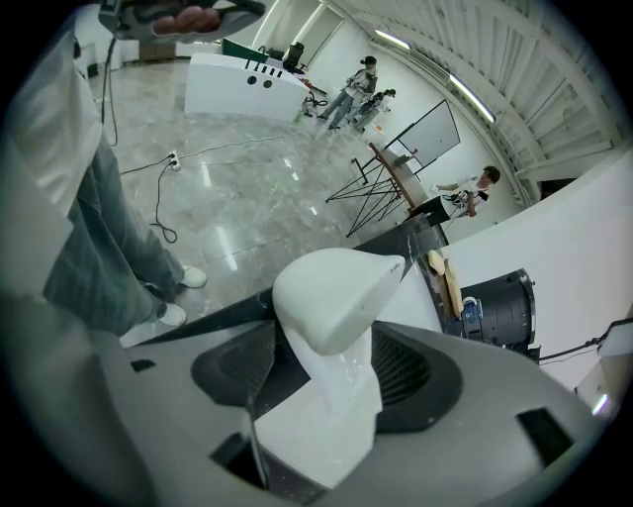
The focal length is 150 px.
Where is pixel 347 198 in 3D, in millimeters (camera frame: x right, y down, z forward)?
(394, -660, 1881)

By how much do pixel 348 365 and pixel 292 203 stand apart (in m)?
1.36

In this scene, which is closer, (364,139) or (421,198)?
(421,198)

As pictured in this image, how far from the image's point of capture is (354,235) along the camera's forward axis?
1659mm

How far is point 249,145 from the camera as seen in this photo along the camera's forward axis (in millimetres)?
1351

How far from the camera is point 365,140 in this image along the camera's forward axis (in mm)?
3735

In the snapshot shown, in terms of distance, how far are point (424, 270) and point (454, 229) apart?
4.47m

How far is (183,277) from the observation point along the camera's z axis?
2.119ft

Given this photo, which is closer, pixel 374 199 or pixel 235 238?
pixel 235 238

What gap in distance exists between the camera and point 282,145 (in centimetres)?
163.1

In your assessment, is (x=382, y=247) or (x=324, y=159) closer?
(x=382, y=247)

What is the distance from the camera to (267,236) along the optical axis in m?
1.10

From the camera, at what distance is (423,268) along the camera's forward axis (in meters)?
0.33

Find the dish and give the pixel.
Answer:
(336, 292)

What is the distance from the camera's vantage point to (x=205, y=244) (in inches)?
32.99

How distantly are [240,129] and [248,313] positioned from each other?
2.12 metres

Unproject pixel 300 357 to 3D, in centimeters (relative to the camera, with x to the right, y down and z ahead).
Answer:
(-1.5, 9.6, 11.3)

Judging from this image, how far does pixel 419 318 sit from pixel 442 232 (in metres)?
4.54
